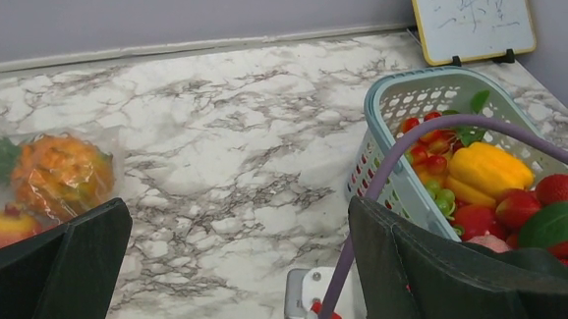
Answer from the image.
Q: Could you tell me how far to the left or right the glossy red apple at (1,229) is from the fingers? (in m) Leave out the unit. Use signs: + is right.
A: -0.250
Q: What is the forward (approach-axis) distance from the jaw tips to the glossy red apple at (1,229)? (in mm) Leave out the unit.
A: 113
